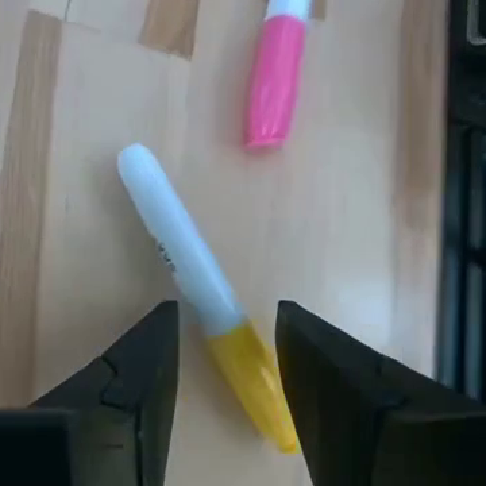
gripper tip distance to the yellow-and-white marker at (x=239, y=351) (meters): 0.007
